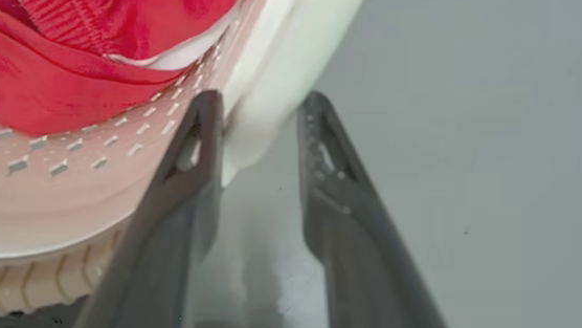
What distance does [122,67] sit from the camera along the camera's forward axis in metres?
0.176

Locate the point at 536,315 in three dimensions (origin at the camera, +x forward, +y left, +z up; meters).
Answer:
(0.448, -0.194, -0.118)

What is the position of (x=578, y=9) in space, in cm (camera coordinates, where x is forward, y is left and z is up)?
(39.3, -21.8, 11.7)

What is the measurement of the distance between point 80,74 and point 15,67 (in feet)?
0.090

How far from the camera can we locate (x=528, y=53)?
400 mm

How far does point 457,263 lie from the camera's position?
435 mm

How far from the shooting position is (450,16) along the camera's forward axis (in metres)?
0.390

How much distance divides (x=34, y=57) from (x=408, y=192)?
31.4cm

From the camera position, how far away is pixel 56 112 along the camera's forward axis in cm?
18.4

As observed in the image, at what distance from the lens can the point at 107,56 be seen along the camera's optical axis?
0.572 feet

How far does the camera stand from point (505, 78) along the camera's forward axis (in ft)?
1.327

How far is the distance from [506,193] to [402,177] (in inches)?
3.24

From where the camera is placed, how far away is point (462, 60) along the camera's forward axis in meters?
0.399

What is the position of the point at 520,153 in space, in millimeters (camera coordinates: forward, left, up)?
(420, -178, 9)

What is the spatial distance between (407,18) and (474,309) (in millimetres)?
239

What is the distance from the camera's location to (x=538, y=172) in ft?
1.392
